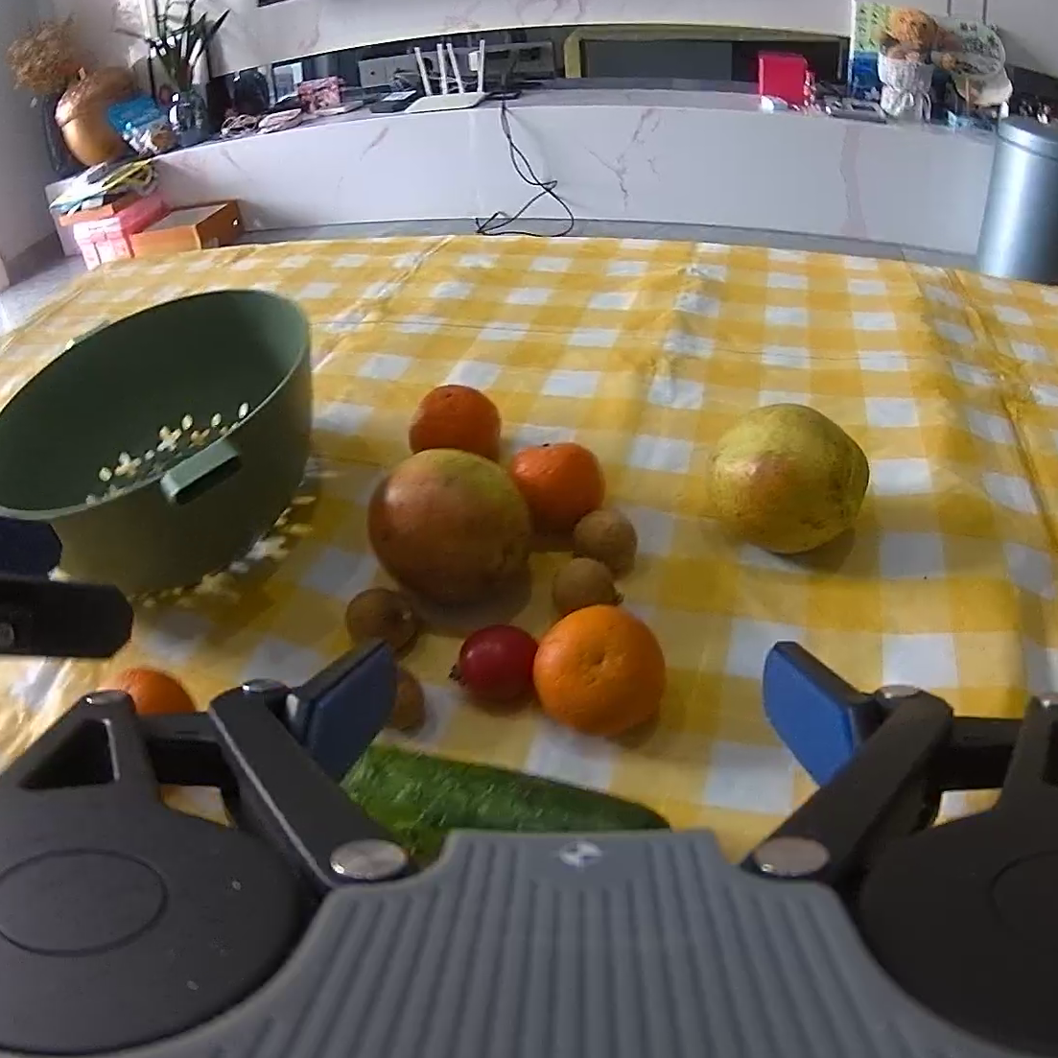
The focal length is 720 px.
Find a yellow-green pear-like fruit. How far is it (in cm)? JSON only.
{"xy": [787, 475], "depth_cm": 27.9}
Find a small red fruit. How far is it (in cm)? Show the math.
Location: (497, 665)
Opposite edges: (490, 708), (498, 624)
Apparent size = √((498 − 490)² + (708 − 624)²) = 84 px
Physical size ≈ 3.2 cm
Depth = focal length × physical size / apparent size = 720 × 3.2 / 84 = 27.4 cm
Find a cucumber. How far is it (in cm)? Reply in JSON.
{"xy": [487, 800], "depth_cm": 19.5}
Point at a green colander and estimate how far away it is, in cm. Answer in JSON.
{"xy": [152, 439], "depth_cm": 39.7}
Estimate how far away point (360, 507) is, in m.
0.352
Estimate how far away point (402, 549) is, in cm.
27.4
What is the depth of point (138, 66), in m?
1.851
